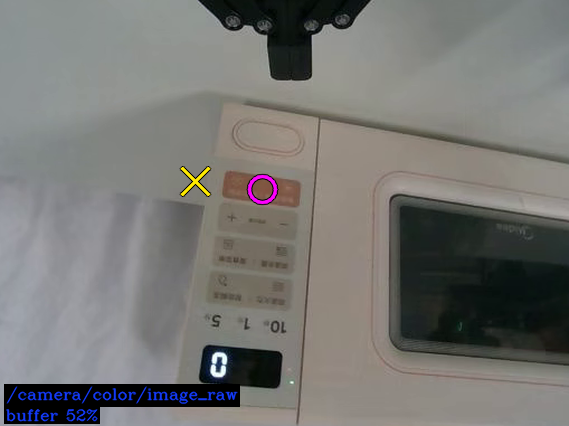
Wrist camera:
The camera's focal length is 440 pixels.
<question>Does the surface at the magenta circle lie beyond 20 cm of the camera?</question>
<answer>yes</answer>
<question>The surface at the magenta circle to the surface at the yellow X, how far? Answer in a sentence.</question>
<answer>It comes to 21.7 cm.</answer>
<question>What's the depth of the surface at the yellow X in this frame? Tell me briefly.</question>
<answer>53.7 cm or so.</answer>
